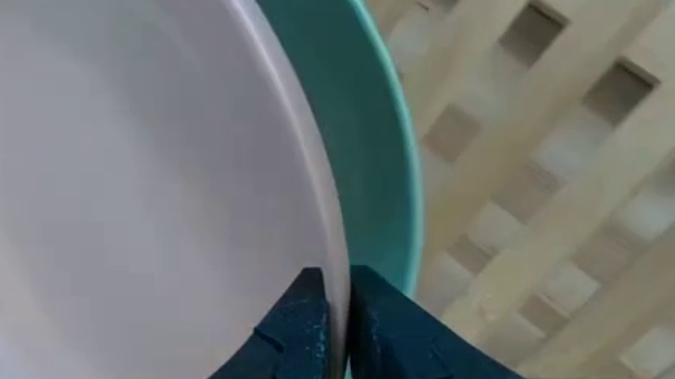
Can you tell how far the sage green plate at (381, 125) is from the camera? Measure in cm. approx. 12.0 centimeters
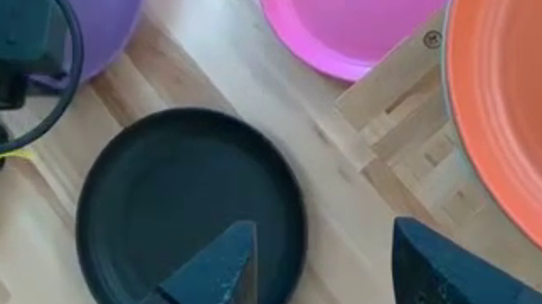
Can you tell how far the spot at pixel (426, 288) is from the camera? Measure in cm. approx. 8.4 centimeters
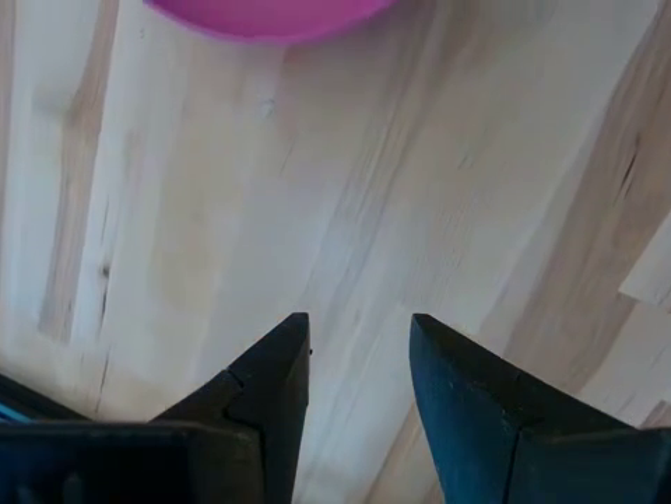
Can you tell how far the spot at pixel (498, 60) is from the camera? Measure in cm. approx. 18.9 centimeters
